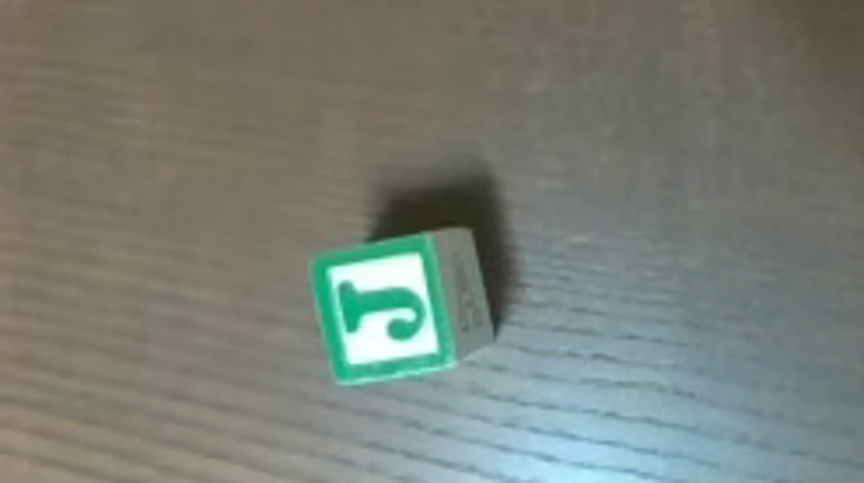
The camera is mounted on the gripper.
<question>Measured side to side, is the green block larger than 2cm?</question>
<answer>Yes.</answer>
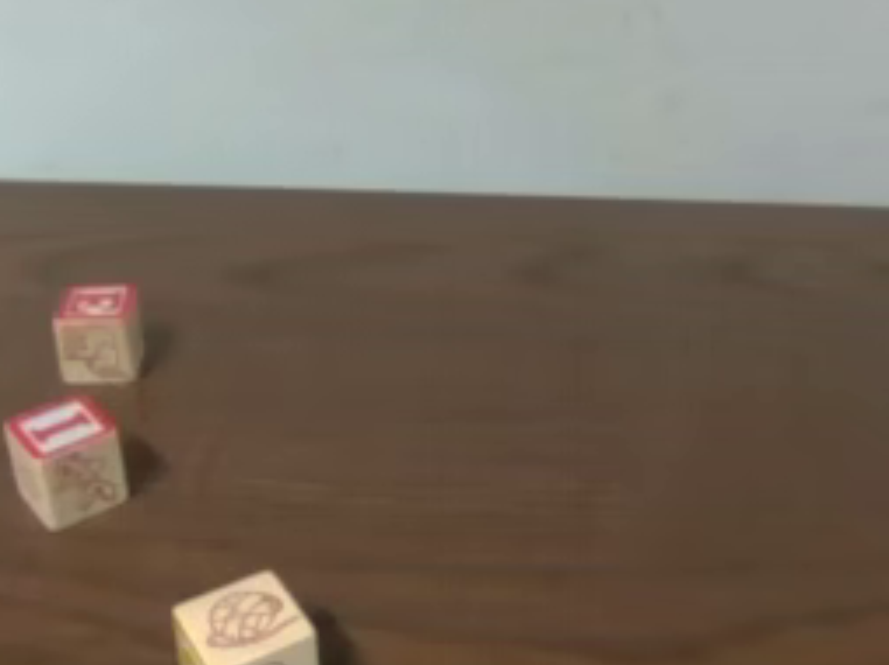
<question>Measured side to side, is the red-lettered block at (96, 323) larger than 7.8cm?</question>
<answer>No.</answer>
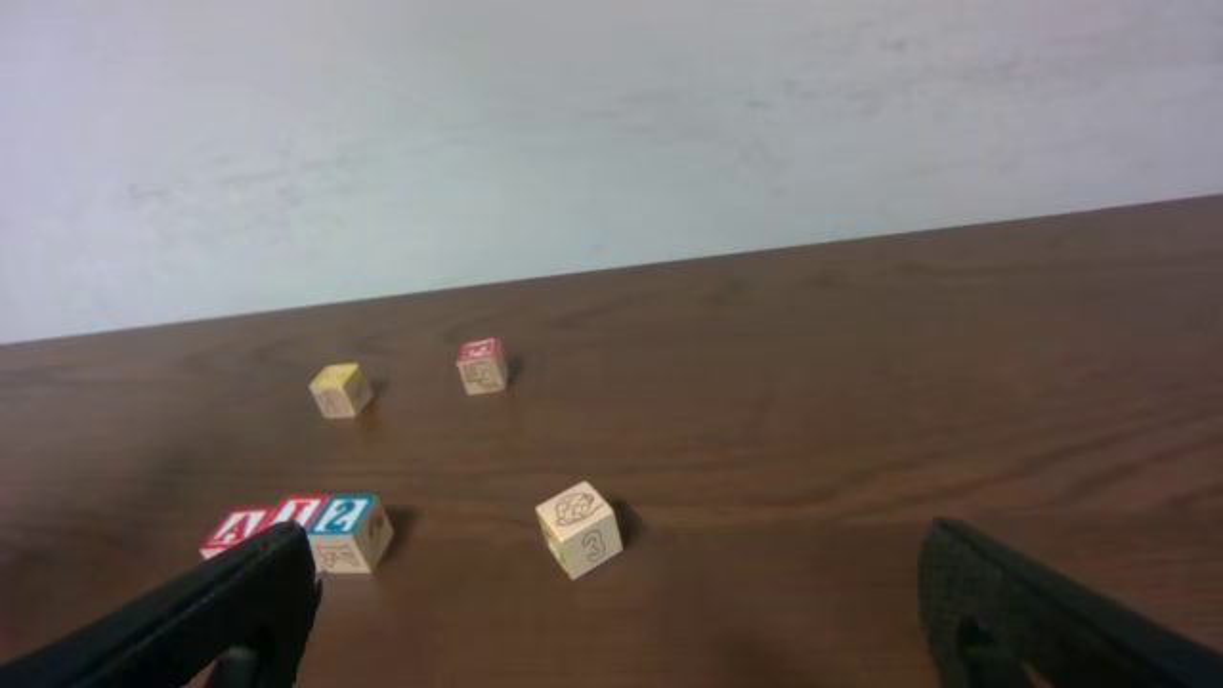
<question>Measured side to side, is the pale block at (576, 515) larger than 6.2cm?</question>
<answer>No.</answer>
